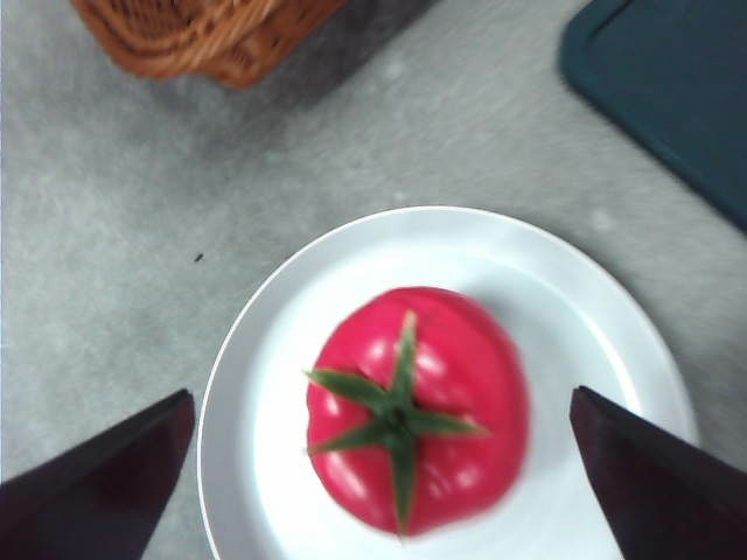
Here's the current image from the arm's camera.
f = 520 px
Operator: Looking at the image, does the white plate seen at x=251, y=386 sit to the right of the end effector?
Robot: No
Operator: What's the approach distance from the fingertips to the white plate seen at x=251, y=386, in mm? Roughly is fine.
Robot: About 93 mm
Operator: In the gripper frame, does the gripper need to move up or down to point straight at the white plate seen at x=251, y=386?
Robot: Down
